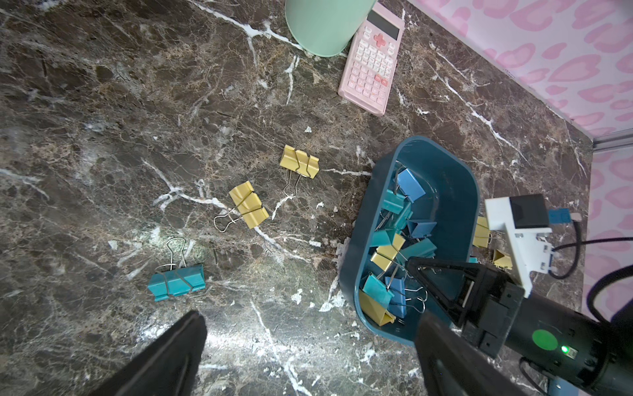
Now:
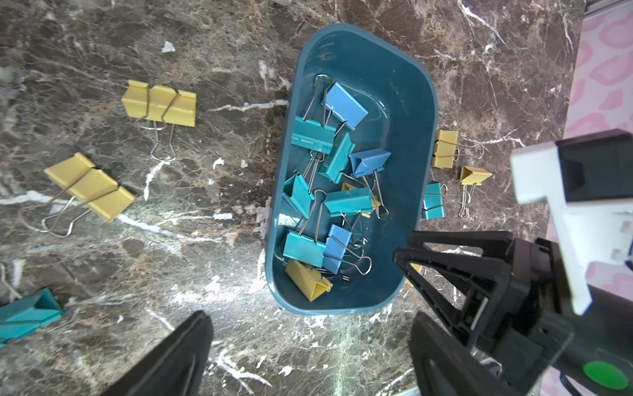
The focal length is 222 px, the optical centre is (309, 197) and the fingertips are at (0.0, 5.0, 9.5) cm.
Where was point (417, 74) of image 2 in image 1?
[466, 172]
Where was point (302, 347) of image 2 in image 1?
[350, 379]
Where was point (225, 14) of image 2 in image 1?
[342, 116]
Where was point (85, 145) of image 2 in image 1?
[250, 177]
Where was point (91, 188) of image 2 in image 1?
[251, 203]
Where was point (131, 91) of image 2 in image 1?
[286, 151]
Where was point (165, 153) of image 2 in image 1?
[291, 191]
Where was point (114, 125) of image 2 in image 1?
[268, 168]
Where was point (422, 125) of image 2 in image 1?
[466, 208]
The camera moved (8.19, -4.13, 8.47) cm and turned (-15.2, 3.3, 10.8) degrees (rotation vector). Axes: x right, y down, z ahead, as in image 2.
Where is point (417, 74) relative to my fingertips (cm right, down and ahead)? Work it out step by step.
Same point in image 1: (466, 172)
Lens distortion: small
Without the rotation = (466, 172) rotated by (15.2, -3.3, -10.8) degrees = (447, 81)
Shift in x = 447 - 417 = 30 px
Pixels from centre = 447 - 309 = 138 px
Depth = (focal length × move right - pixels from centre × move ahead) / shift = (222 × 8.19 - 138 × 8.47) / 30 = (1818.18 - 1168.86) / 30 = 649.32 / 30 = 21.6 cm
Right of the camera ≈ 10.7 cm
Down from the camera ≈ -11.2 cm
Offset = (right, down, depth) - fingertips = (10.7, -11.2, 21.6) - (0.0, 5.0, 9.5) = (10.7, -16.2, 12.1) cm
Between the fingers? no
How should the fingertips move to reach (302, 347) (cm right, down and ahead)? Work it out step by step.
Same point in image 1: (350, 379)
Lens distortion: small
Without the rotation = (350, 379) rotated by (15.2, -3.3, -10.8) degrees = (355, 288)
Shift in y = 288 - 347 = -59 px
Pixels from centre = 288 - 197 = 91 px
Depth = (focal length × move down - pixels from centre × move ahead) / shift = (222 × (-4.13) - 91 × 8.47) / (-59) = (-916.86 - 770.77) / (-59) = -1687.63 / (-59) = 28.6 cm
Right of the camera ≈ -0.9 cm
Down from the camera ≈ 18.2 cm
Offset = (right, down, depth) - fingertips = (-0.9, 18.2, 28.6) - (0.0, 5.0, 9.5) = (-0.9, 13.2, 19.1) cm
Between the fingers? no
